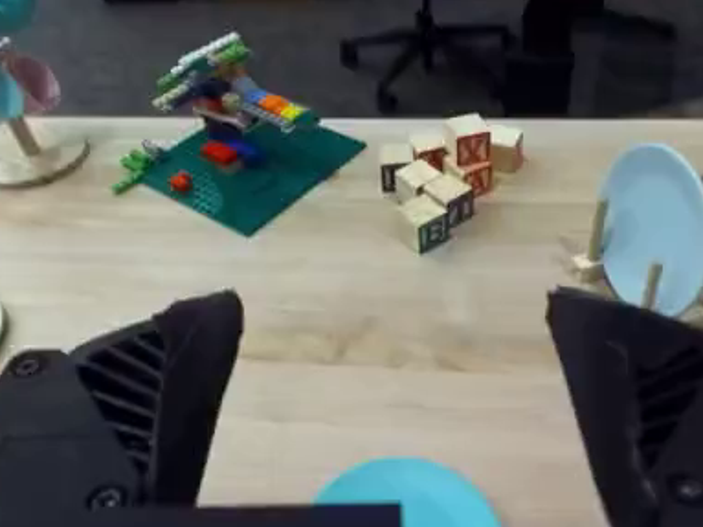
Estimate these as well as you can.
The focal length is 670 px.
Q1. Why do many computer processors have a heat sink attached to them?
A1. A heat sink draws heat away from the processor so that it doesn't overheat.

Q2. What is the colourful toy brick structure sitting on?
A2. It is sitting on a dark green baseplate on the table.

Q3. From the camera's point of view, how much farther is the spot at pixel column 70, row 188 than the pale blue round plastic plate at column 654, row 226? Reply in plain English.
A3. That's about 0.22 meters.

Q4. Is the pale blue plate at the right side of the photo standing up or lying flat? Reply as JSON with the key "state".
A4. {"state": "standing up"}

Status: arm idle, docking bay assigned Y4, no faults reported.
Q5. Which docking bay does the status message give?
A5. The status message gives docking bay Y4.

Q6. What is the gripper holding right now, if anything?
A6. The gripper is not holding anything, as its black fingers are open with nothing between them.

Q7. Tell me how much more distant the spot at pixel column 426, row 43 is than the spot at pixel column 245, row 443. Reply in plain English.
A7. That's about 2.13 meters.

